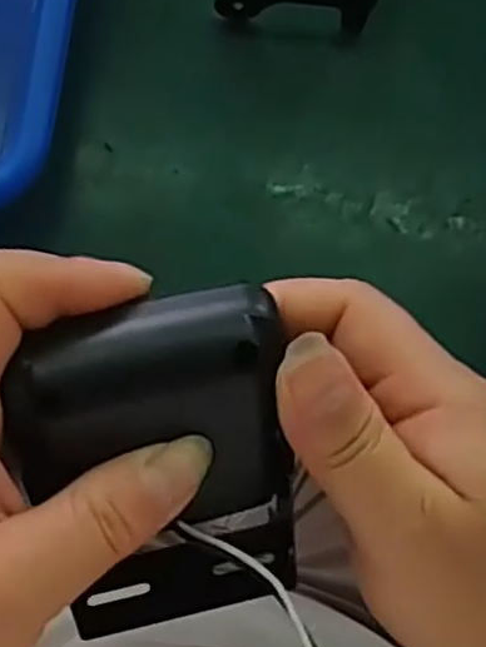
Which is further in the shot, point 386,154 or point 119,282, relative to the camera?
point 386,154

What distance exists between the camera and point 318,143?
0.988 ft

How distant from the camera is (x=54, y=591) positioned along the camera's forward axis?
17.9cm

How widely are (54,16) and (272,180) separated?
90 millimetres

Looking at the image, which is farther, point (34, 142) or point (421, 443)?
point (34, 142)

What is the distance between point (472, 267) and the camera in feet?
0.989

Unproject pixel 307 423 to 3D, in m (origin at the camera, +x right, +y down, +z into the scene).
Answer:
(0.015, 0.023, 0.193)

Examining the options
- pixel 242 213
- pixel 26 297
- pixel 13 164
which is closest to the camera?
pixel 26 297

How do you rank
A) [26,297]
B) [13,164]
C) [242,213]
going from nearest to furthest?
[26,297], [13,164], [242,213]

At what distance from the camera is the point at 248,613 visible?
35.3 centimetres

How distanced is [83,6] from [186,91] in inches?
1.92

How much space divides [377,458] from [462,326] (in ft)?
0.420

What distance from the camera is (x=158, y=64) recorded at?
30.5cm

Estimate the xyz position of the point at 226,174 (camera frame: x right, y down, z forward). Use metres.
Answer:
(-0.006, -0.051, 0.296)

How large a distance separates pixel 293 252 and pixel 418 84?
7.9 cm

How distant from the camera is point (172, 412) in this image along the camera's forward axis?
0.192 metres

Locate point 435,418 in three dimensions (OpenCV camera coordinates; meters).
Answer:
(0.045, 0.023, 0.200)

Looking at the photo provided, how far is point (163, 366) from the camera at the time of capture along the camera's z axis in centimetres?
19.0

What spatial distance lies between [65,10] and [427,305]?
0.514ft

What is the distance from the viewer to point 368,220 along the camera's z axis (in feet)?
0.975

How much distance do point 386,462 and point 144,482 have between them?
56 millimetres

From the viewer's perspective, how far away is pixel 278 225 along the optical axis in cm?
29.4
